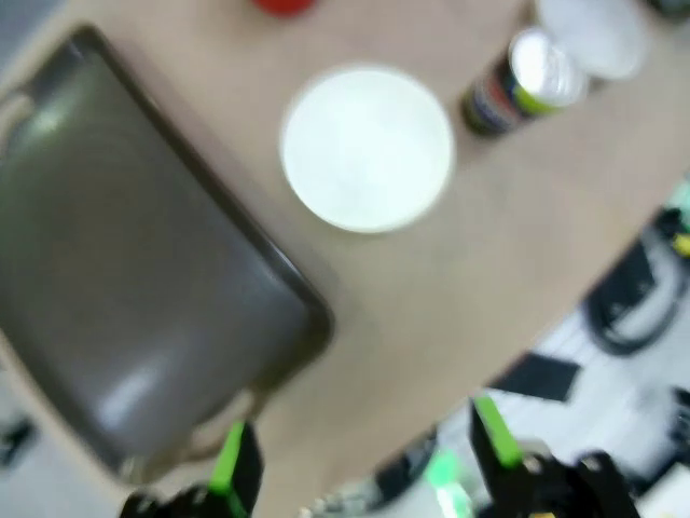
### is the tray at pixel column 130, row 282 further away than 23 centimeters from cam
yes

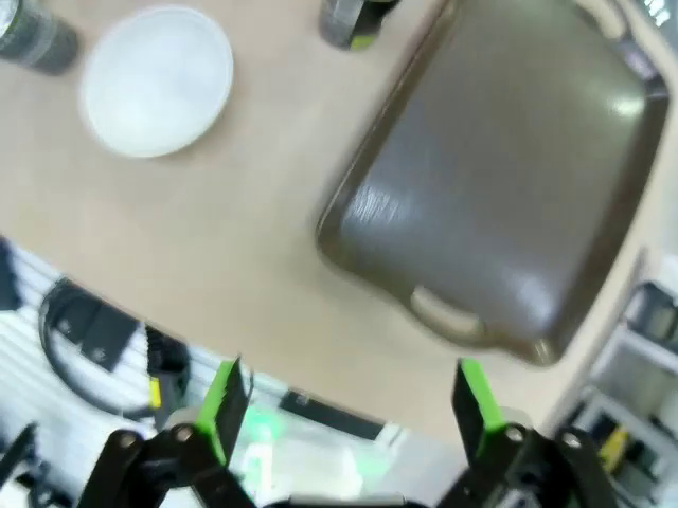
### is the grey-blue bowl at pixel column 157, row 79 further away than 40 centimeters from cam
no

